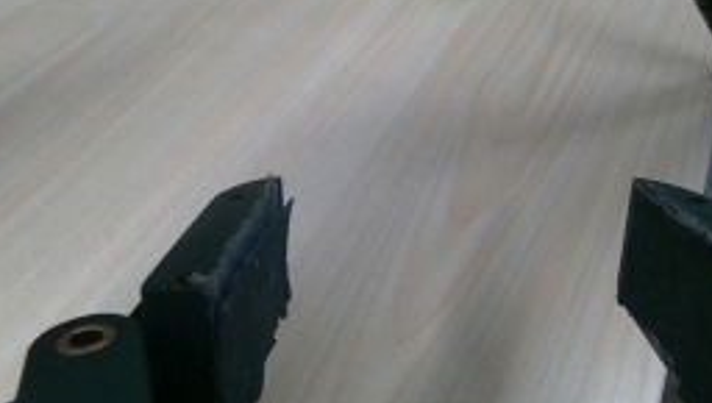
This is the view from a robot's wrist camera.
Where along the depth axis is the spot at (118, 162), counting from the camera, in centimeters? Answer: About 20.0 cm.
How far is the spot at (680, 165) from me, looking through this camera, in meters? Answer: The spot at (680, 165) sits about 0.201 m away.
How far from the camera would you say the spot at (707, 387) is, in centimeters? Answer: I'd estimate 7.6 cm.
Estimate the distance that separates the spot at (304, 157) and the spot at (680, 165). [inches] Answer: They're about 5.1 in apart.
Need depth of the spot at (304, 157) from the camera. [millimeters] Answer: The spot at (304, 157) sits about 201 mm away.
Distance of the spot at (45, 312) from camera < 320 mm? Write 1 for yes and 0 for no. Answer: 1
